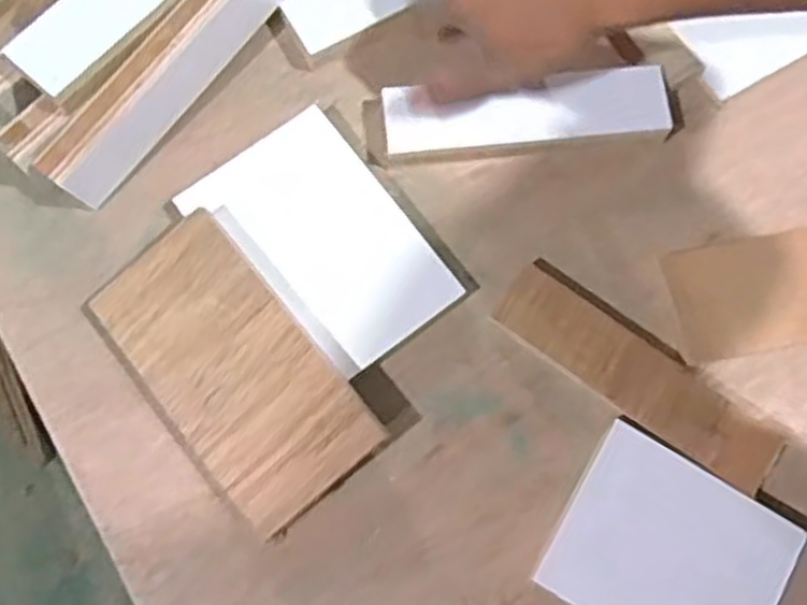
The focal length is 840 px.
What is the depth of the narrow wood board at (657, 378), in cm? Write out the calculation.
Edges: (511, 285), (771, 471)
True span ≈ 20.7 cm
Span in the image = √((771 - 511)² + (471 - 285)²) = 320 px
Distance from the camera = focal length × true span / span in the image = 840 × 20.7 / 320 = 54.3 cm
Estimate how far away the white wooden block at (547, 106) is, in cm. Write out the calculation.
Edges: (383, 127), (674, 100)
True span ≈ 20.8 cm
Span in the image = √((674 - 383)² + (127 - 100)²) = 292 px
Distance from the camera = focal length × true span / span in the image = 840 × 20.8 / 292 = 59.8 cm
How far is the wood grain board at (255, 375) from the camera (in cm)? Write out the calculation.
Edges: (136, 257), (328, 492)
True span ≈ 18.8 cm
Span in the image = √((328 - 136)² + (492 - 257)²) = 303 px
Distance from the camera = focal length × true span / span in the image = 840 × 18.8 / 303 = 52.1 cm
